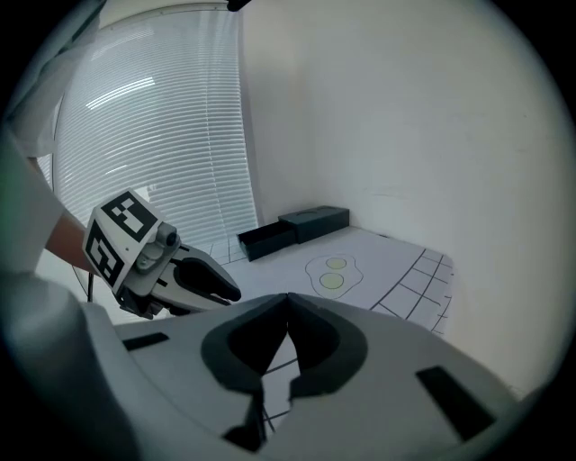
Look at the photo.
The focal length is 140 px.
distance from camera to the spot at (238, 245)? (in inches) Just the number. 18.3
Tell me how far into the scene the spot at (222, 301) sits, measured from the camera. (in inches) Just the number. 5.7
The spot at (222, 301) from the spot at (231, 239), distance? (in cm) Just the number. 41.8
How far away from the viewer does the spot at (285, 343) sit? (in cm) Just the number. 14.7
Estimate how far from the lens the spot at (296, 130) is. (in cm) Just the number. 57.3
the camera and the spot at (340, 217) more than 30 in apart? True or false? False.
